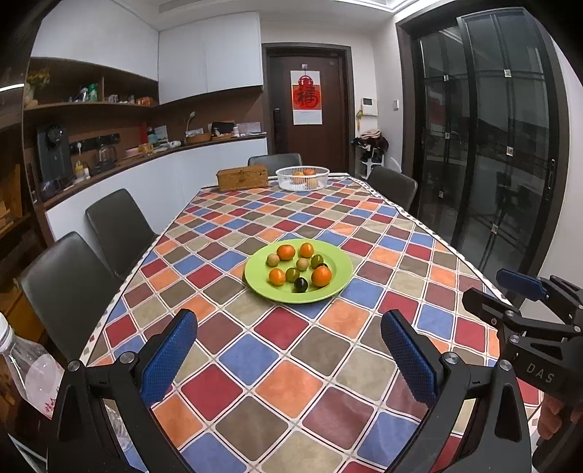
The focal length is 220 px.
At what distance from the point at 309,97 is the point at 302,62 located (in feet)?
1.524

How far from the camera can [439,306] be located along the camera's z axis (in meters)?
0.347

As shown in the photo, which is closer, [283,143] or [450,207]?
[450,207]

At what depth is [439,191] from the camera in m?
1.569

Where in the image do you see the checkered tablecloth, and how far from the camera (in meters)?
(292, 364), 0.286 meters

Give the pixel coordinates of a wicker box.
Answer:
(242, 177)

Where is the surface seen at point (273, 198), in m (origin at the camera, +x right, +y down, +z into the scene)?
(-0.066, -0.208, 0.934)

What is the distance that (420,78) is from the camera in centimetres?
131.4

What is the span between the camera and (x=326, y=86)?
6.793 feet

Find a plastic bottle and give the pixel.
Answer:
[22, 364]

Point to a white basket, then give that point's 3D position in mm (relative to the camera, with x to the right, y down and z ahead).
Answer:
(302, 178), at (61, -301, 949)

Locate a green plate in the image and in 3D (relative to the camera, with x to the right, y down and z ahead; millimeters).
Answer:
[339,267], at (105, 43, 460)

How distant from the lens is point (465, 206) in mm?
1220

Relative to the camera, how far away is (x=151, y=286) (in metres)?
0.448

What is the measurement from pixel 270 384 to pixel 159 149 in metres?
2.304

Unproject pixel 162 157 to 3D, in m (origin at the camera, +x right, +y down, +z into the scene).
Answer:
(-1.071, -0.765, 1.572)

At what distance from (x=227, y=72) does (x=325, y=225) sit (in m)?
1.873

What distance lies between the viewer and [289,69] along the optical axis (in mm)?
1938

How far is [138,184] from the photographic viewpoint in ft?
4.044

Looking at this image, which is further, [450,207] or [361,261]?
[450,207]

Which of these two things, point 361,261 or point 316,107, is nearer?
point 361,261

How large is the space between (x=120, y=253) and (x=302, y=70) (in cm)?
250.9
